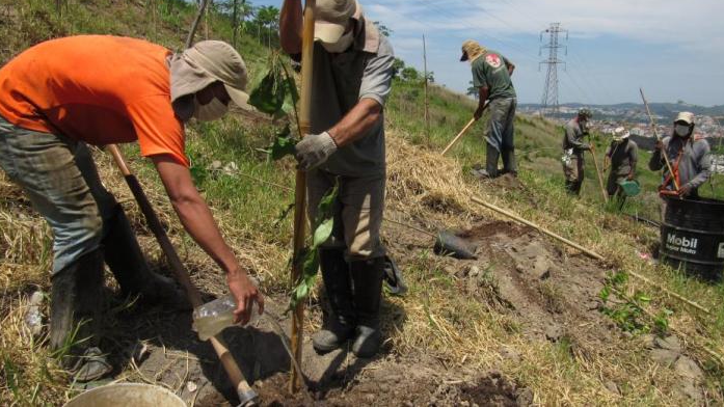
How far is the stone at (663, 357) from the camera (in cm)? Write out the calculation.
Edge pixels: (651, 350), (676, 359)
Actual size ~ 18.6 cm
Apparent size = sqrt((676 - 651)**2 + (359 - 350)**2) = 27 px
Focal length ~ 550 px
Depth = focal length * actual size / apparent size = 550 * 18.6 / 27 = 378.9 cm
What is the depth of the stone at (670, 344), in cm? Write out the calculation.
Edge pixels: (654, 339), (681, 345)
Actual size ~ 19.7 cm
Apparent size = sqrt((681 - 654)**2 + (345 - 339)**2) = 28 px
Depth = focal length * actual size / apparent size = 550 * 19.7 / 28 = 387.0 cm
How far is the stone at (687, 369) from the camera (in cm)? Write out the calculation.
Edge pixels: (675, 361), (702, 377)
Actual size ~ 21.4 cm
Apparent size = sqrt((702 - 675)**2 + (377 - 361)**2) = 31 px
Depth = focal length * actual size / apparent size = 550 * 21.4 / 31 = 379.7 cm
